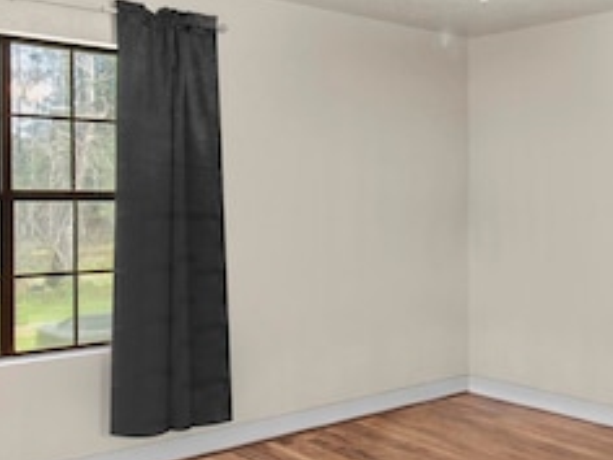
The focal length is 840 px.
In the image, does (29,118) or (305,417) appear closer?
(29,118)

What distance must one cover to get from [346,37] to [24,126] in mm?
2069

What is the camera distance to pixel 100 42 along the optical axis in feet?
14.5

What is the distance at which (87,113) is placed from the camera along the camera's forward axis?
448cm

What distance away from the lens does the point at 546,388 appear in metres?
5.45

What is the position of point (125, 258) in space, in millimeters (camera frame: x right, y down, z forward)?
(-883, 151, 4358)

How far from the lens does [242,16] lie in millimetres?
4920

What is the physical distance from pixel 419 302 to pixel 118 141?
2.39 meters

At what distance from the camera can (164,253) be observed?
4440 mm

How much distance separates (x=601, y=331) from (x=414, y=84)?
2.06 m

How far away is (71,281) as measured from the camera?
444 centimetres

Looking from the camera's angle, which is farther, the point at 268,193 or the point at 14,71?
the point at 268,193

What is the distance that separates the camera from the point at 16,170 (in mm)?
4246

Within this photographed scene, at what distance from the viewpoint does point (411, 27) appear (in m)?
5.72

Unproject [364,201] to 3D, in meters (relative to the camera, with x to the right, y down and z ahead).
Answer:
(0.39, -0.18, 5.46)

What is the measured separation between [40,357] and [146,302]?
1.84 ft

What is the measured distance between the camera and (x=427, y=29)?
5800 mm

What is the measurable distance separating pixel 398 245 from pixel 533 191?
978mm

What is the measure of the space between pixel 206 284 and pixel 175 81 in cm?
107

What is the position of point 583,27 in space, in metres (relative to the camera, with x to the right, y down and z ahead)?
(1.74, -1.26, 5.18)
